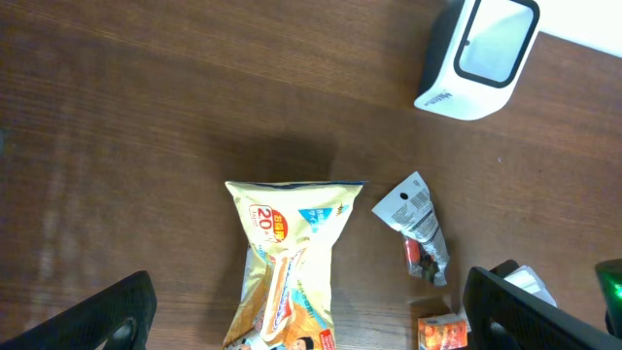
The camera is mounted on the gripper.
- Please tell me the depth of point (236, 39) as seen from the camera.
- 33.8cm
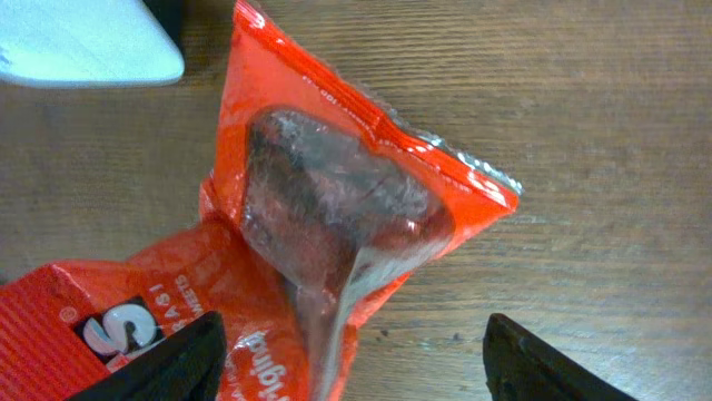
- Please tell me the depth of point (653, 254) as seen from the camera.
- 14.0cm
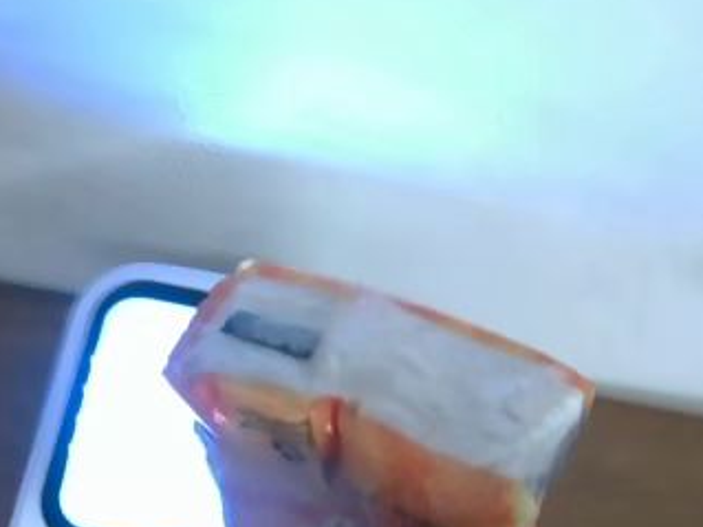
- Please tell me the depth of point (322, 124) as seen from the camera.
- 23.9cm
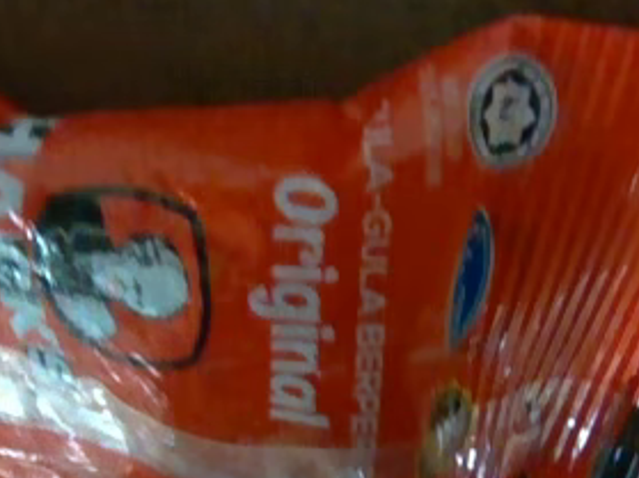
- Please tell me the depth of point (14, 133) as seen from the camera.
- 7.7cm
